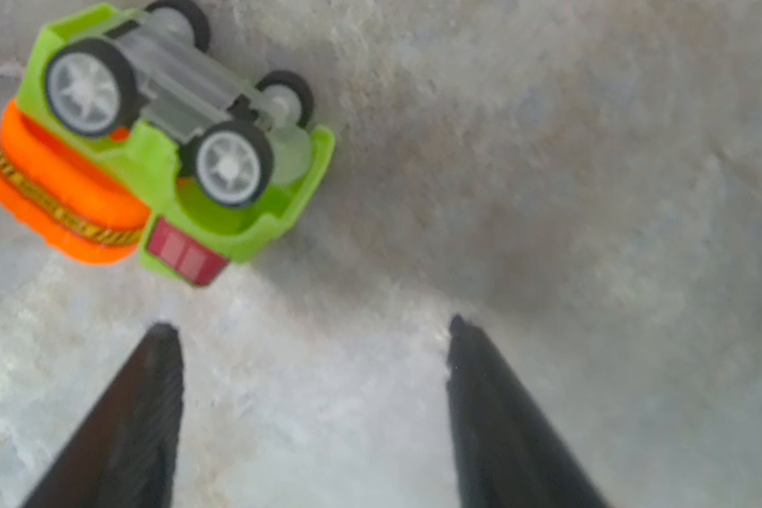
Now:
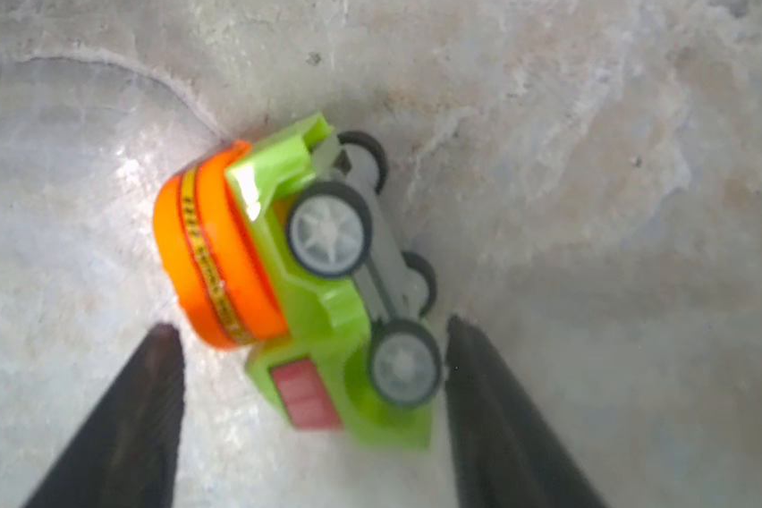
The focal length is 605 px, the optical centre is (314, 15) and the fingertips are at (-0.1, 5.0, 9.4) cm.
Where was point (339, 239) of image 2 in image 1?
[99, 89]
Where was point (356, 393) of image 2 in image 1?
[206, 219]
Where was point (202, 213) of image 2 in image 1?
[9, 152]
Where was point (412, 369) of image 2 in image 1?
[238, 163]
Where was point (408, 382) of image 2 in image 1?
[241, 177]
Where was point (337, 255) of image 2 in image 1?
[109, 105]
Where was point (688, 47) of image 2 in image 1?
out of view
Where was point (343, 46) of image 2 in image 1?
out of view
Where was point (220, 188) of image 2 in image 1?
[16, 120]
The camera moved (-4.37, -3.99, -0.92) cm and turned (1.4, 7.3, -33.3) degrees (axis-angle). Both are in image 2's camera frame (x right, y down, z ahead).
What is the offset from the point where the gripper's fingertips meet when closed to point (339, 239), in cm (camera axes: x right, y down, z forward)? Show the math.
Same point in image 1: (99, 89)
Lens distortion: small
Without the rotation = (99, 89) rotated by (-1.4, -7.3, 33.3) degrees = (1, -53)
Disparity in x = 1 - 339 = -338 px
Pixels from centre = 1 - 314 = -313 px
Depth = (focal length * move right - pixels from centre * move ahead) / disparity = (605 * (-4.37) - (-313) * (-0.92)) / (-338) = (-2643.85 - 287.96) / (-338) = -2931.81 / (-338) = 8.7 cm
Right of the camera ~ 0.4 cm
Down from the camera ~ 3.0 cm
Offset = (right, down, depth) - fingertips = (0.4, 3.0, 8.7) - (-0.1, 5.0, 9.4) = (0.5, -2.0, -0.7) cm
Would closing now pinch that exact spot? no
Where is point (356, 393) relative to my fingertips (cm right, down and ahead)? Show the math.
Same point in image 1: (206, 219)
Lens distortion: small
Without the rotation = (206, 219) rotated by (-1.4, -7.3, 33.3) degrees = (22, 124)
Disparity in x = 22 - 356 = -334 px
Pixels from centre = 22 - 314 = -292 px
Depth = (focal length * move right - pixels from centre * move ahead) / disparity = (605 * (-4.37) - (-292) * (-0.92)) / (-334) = (-2643.85 - 268.64) / (-334) = -2912.49 / (-334) = 8.7 cm
Right of the camera ~ 0.6 cm
Down from the camera ~ 5.1 cm
Offset = (right, down, depth) - fingertips = (0.6, 5.1, 8.7) - (-0.1, 5.0, 9.4) = (0.7, 0.1, -0.7) cm
Would closing now pinch that exact spot? yes
